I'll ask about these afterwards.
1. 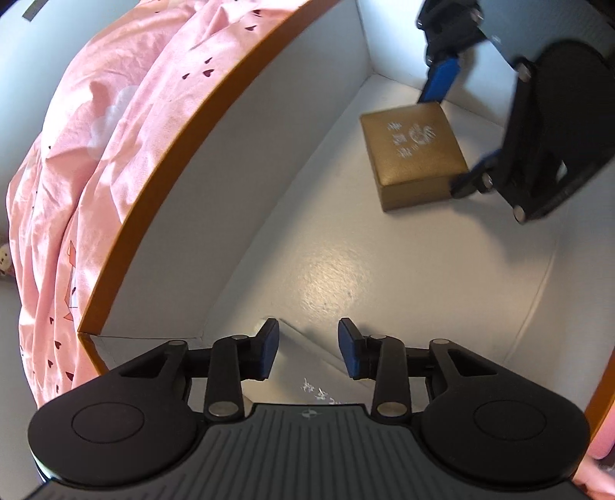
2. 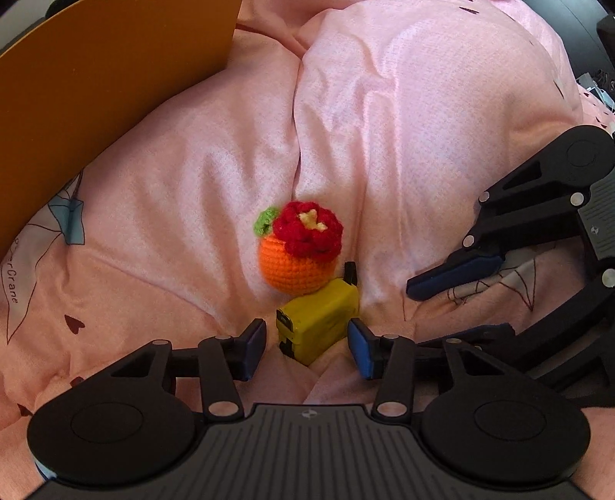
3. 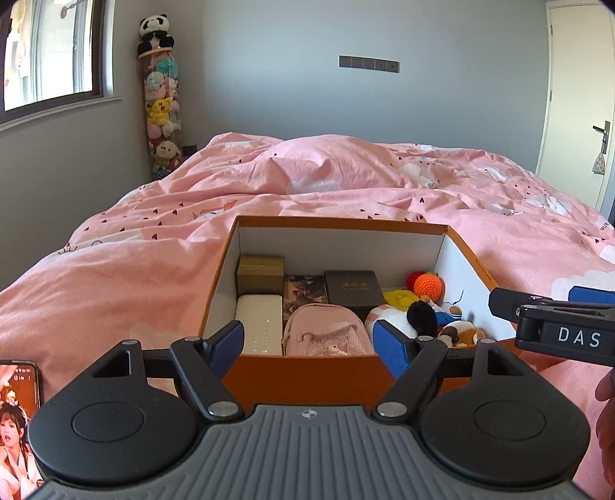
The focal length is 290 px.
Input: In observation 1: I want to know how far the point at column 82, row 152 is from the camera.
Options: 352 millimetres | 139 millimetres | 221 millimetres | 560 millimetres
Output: 352 millimetres
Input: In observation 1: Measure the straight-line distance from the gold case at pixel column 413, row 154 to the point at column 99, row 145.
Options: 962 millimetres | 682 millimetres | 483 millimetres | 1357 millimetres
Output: 483 millimetres
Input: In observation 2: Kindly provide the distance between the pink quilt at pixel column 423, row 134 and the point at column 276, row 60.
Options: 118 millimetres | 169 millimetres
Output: 118 millimetres
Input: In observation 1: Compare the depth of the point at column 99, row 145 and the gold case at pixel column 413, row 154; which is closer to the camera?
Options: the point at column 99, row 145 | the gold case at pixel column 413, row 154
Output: the gold case at pixel column 413, row 154
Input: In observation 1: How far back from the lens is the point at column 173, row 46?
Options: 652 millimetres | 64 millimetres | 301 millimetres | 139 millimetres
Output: 301 millimetres
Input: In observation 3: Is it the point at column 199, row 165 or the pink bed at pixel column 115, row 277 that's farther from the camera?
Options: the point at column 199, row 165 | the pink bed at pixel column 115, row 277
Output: the point at column 199, row 165
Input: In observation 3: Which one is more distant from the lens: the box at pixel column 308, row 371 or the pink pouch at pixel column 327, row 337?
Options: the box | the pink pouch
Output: the pink pouch
